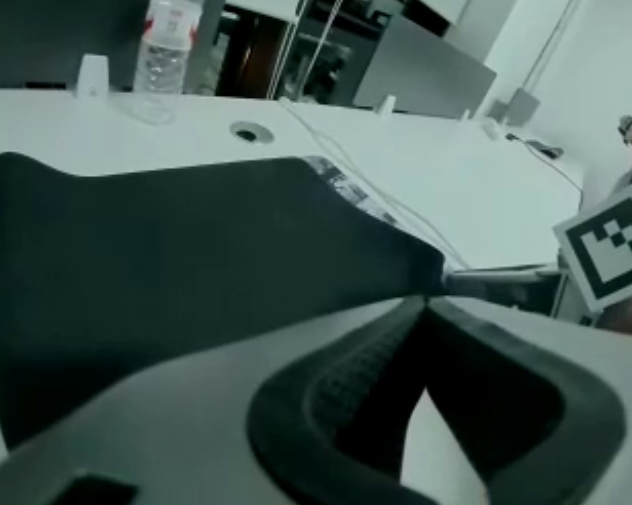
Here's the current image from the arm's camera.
Locate the black flexible desk mat with one point. -> (x=161, y=267)
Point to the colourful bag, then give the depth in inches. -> not in this picture
Find the distance between the surface at (x=505, y=76) and the camera. I need it in inches. Number only. -> 51.7
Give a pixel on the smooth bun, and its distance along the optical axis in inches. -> not in this picture
